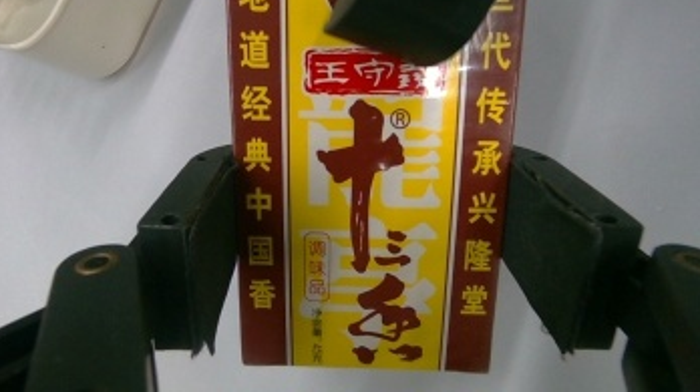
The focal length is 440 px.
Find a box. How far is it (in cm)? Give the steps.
Location: (373, 135)
Opposite edges: (233, 135), (508, 143)
Apparent size = sqrt((508 - 233)**2 + (143 - 135)**2) = 275 px
Physical size ~ 5.2 cm
Depth = focal length * physical size / apparent size = 440 * 5.2 / 275 = 8.3 cm
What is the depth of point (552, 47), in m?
0.150
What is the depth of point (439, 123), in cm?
8.1
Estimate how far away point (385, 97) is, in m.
0.080
